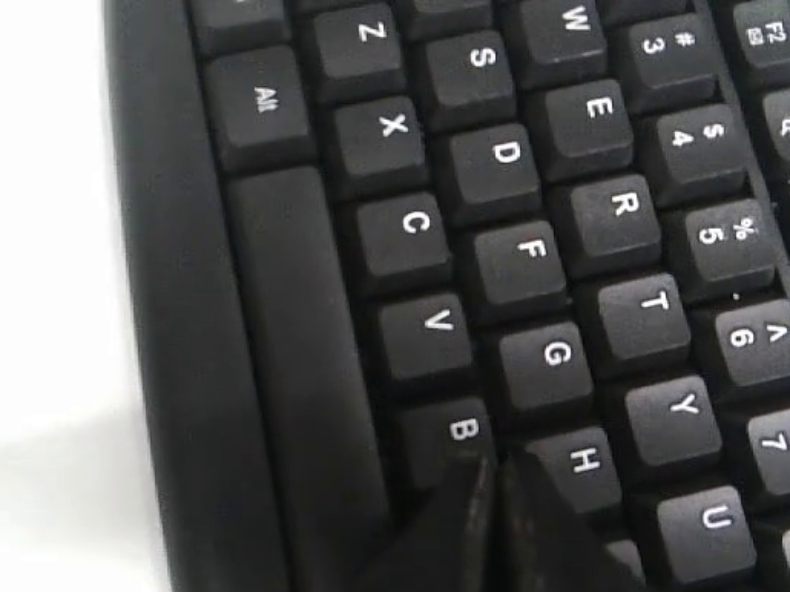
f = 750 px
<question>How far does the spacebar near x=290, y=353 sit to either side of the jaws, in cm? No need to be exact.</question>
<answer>Left by 3 centimeters</answer>
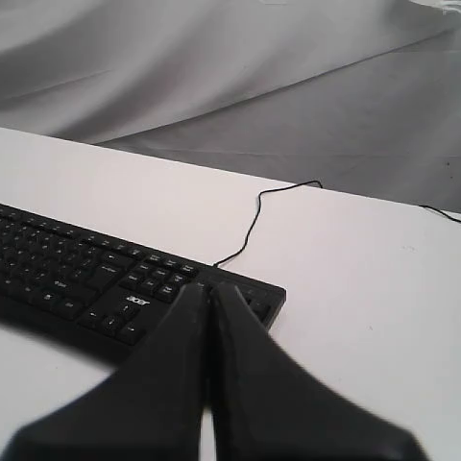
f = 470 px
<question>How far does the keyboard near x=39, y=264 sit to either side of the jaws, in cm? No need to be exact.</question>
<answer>Left by 16 centimeters</answer>
